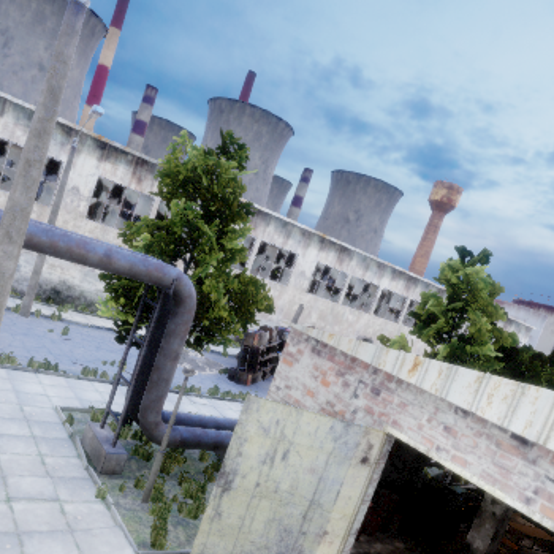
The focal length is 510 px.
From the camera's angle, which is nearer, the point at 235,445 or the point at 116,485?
the point at 235,445

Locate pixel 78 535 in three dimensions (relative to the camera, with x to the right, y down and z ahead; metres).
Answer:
(-3.85, 5.02, 9.10)

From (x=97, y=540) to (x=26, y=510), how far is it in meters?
1.58

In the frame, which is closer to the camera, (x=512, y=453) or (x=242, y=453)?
(x=512, y=453)

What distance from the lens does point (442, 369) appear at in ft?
28.1

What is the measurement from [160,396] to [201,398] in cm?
903

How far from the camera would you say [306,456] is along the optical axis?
8.82m

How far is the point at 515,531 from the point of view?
15516 mm

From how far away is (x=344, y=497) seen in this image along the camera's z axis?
9.13 m

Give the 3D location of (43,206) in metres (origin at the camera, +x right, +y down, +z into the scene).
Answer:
(-13.11, -3.83, 27.79)

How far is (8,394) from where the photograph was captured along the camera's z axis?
14.3m

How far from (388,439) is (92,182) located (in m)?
25.0

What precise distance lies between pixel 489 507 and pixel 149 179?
1001 inches

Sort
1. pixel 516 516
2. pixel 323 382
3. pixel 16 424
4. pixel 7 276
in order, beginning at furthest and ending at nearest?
pixel 516 516
pixel 16 424
pixel 323 382
pixel 7 276

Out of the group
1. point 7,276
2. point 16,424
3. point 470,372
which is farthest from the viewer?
point 16,424

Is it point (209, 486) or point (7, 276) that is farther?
point (209, 486)

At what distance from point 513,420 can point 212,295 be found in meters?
8.86

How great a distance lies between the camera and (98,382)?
60.2ft

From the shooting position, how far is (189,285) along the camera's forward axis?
12.3 m

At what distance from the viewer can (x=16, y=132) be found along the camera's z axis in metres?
26.4

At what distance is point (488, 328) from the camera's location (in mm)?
22482

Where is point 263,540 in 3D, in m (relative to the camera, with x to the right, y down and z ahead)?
(-0.26, 4.78, 8.75)

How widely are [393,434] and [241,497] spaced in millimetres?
2969
